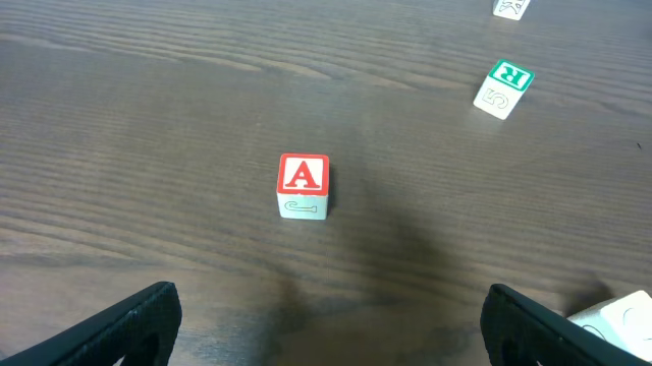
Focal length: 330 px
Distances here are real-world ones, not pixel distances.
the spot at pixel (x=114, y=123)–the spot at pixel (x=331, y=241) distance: 7.6 inches
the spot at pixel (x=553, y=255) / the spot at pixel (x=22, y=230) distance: 13.2 inches
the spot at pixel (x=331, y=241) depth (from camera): 8.2 inches
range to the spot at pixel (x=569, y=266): 8.1 inches
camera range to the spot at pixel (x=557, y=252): 8.3 inches
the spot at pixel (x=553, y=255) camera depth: 8.3 inches
